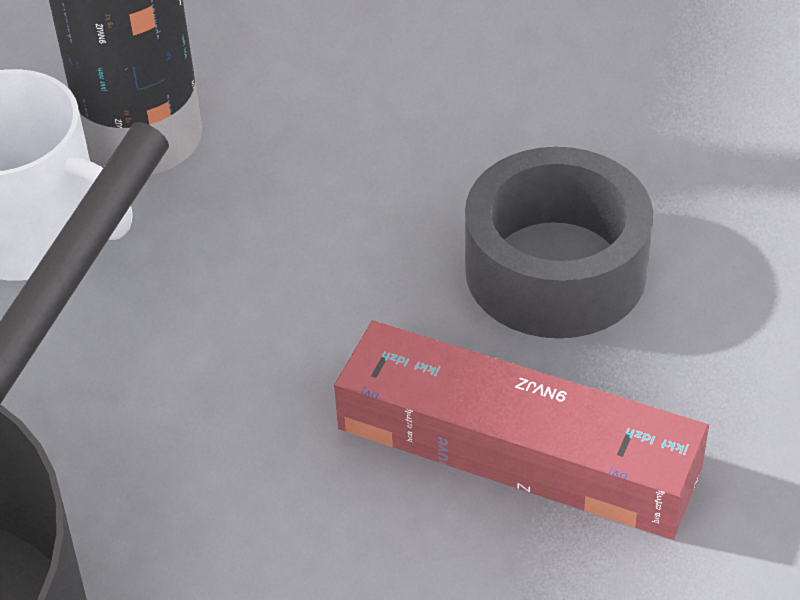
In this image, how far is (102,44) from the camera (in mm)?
1006

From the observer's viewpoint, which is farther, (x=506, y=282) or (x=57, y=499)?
(x=506, y=282)

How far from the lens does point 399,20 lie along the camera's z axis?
1176 millimetres

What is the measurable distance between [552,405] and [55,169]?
0.308m

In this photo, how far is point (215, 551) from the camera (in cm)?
89.9

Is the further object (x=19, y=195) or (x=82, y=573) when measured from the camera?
(x=19, y=195)

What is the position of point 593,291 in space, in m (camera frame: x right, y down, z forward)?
(0.105, -0.005, 0.961)

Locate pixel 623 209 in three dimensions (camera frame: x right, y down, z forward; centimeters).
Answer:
(12.6, -5.1, 99.6)

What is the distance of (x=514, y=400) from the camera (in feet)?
2.980

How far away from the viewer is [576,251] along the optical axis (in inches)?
40.58

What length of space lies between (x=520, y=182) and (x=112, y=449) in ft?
0.905

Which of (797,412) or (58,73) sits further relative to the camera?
(58,73)

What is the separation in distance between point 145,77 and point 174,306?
13.6 centimetres

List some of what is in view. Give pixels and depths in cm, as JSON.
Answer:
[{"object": "mug", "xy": [45, 180], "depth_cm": 98.2}]

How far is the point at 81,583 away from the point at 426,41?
48.2 cm

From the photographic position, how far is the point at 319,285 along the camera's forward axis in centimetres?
101.9

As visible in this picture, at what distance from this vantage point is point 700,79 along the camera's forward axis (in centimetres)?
112.8

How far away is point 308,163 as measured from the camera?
3.566 feet
